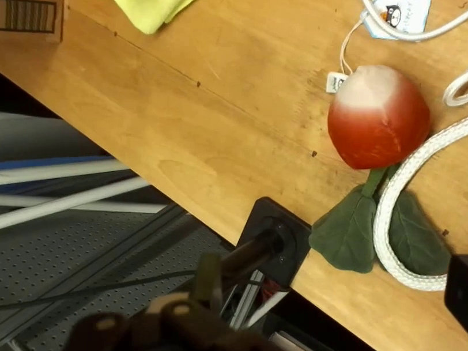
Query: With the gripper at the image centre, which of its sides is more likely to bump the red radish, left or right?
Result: Right
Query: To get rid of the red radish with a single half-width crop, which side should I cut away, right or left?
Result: Right
